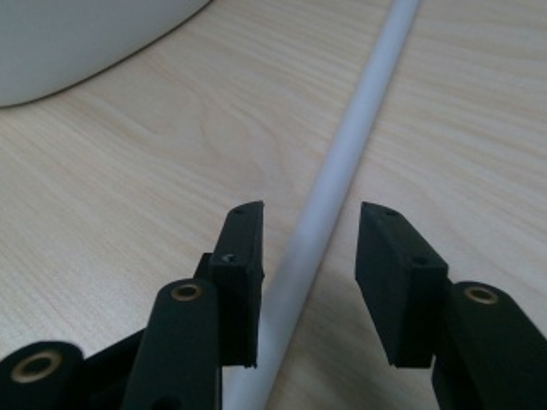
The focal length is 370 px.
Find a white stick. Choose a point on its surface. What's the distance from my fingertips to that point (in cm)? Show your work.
Where the fingertips would meet: at (303, 226), depth ≈ 11.2 cm
White stick: at (248, 383), depth ≈ 8.6 cm
Forward = object depth - fingertip depth = 8.6 - 11.2 = -2.6 cm
Right of the fingertips ≈ -1.5 cm
Down from the fingertips ≈ 3.5 cm
Total distance = sqrt(forward^2 + right^2 + down^2) = sqrt((-2.6)^2 + (-1.5)^2 + 3.5^2) = 4.6 cm
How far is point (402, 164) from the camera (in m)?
0.141
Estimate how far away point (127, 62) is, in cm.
18.8
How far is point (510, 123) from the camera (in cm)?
14.5
